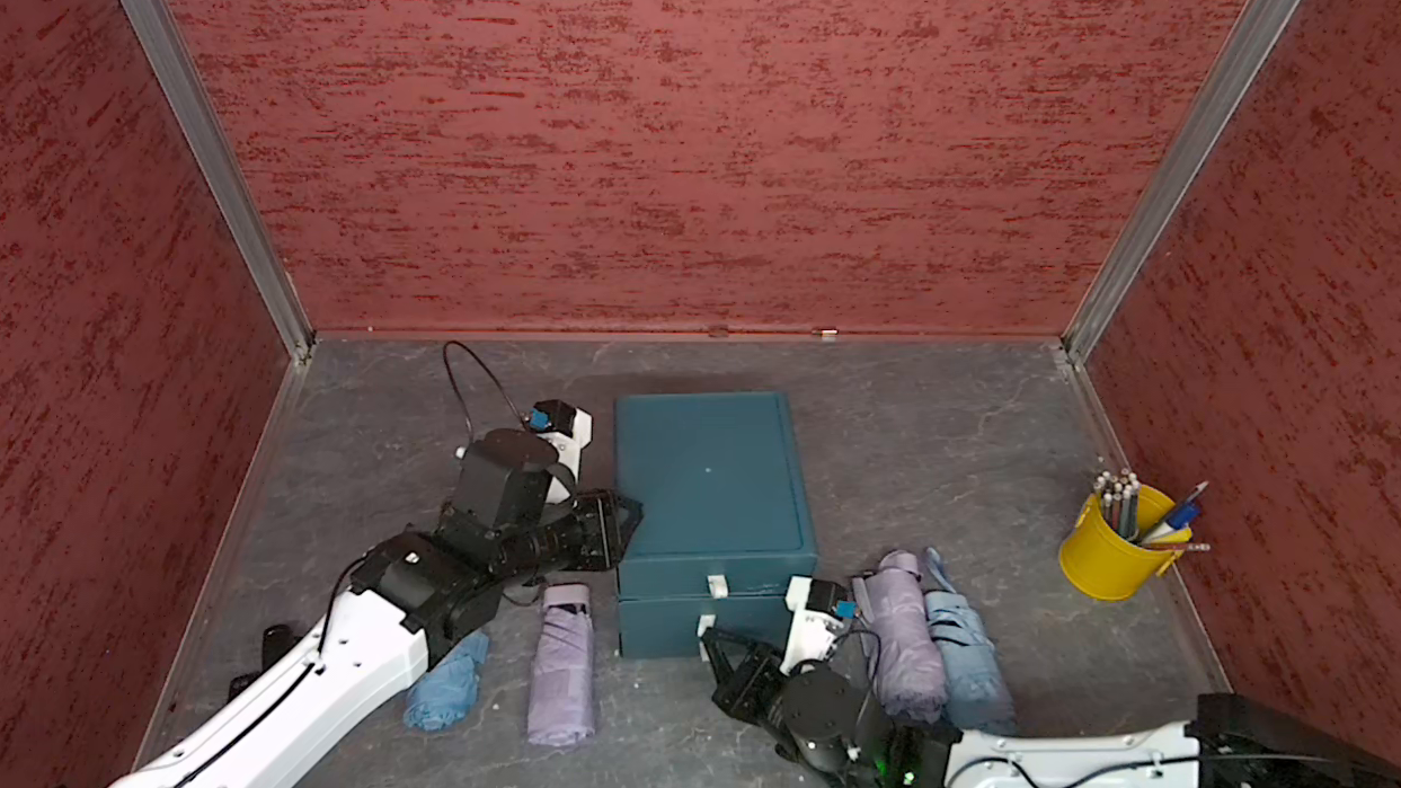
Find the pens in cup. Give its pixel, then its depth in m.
(1120, 492), 0.855 m
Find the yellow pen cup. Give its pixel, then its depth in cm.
(1105, 563), 92.1 cm
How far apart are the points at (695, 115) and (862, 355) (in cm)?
44.6
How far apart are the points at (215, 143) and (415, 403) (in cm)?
40.2
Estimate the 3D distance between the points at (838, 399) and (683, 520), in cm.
47.1
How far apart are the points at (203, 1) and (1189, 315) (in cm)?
122.1
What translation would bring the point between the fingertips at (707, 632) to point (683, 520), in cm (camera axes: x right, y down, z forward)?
-2.5, -11.6, -3.6
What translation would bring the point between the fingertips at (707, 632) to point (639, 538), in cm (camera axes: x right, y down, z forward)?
-6.6, -10.1, -4.9
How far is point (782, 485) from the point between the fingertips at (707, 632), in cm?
16.5
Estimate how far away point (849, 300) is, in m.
1.219
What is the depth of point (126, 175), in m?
0.865
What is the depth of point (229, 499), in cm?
109.6
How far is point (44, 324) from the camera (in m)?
0.749
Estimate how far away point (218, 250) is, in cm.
106.3
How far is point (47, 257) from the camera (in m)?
0.756
